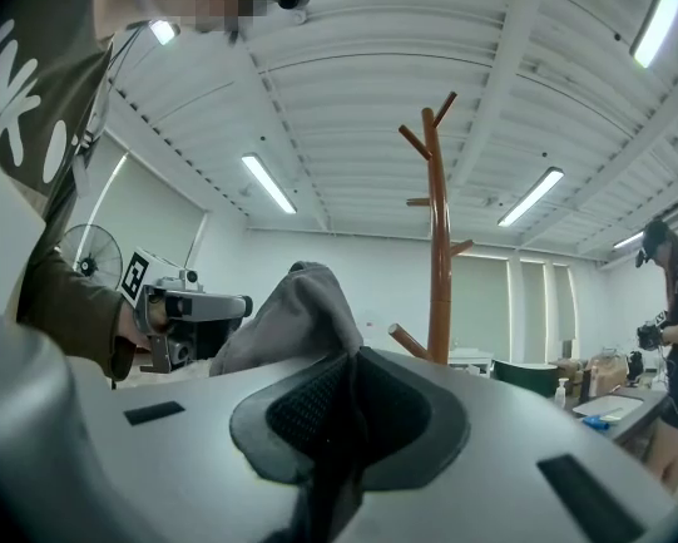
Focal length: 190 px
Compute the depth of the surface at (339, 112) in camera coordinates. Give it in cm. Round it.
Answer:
143 centimeters
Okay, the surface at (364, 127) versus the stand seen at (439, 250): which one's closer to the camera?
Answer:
the stand seen at (439, 250)
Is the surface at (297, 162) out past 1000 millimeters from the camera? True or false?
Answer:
true
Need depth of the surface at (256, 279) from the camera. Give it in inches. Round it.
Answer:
150 inches
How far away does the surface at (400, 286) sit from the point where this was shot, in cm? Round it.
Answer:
327 centimeters
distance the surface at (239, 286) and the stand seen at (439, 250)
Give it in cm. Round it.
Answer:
424 centimeters
